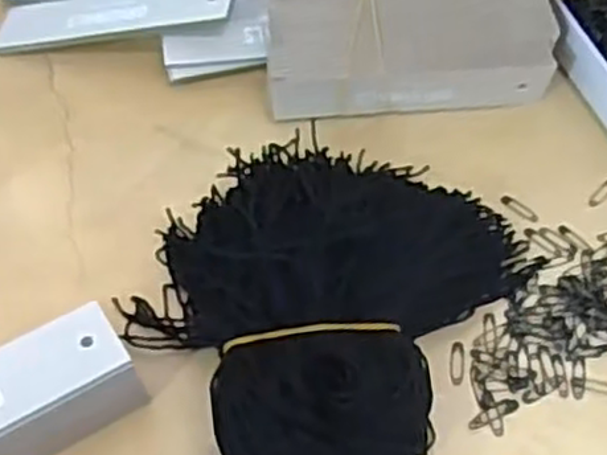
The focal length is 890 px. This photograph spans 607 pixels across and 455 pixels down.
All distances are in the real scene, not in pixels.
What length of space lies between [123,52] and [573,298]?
0.250 m

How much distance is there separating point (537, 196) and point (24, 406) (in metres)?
0.232

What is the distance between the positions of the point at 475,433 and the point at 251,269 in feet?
0.344

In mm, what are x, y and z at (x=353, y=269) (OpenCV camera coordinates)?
(19, 16, 331)

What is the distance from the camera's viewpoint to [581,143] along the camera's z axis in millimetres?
418

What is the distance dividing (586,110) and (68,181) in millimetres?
245

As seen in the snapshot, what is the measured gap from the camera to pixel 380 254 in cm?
33.7

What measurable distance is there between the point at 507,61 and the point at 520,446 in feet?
0.602

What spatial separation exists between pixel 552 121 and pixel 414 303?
0.140 m

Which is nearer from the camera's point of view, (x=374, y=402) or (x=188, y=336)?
(x=374, y=402)

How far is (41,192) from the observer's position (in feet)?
1.352

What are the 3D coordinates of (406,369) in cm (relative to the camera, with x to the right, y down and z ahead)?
(3.7, 5.0, 30.9)

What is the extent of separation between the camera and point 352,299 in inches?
12.87

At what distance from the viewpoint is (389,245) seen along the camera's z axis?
34.1cm

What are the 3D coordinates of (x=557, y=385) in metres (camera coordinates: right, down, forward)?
(0.098, 0.061, 0.334)

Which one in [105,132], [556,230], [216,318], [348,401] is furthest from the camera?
[105,132]

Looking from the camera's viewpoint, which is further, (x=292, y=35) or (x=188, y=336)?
(x=292, y=35)

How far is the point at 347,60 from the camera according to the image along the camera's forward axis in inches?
16.04

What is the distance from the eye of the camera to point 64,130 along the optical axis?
0.436m

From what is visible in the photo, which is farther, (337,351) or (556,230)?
(556,230)

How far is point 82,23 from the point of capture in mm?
456

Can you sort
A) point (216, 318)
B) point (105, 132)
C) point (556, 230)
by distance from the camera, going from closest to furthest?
point (216, 318) → point (556, 230) → point (105, 132)

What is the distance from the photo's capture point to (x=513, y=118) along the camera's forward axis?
43.1cm
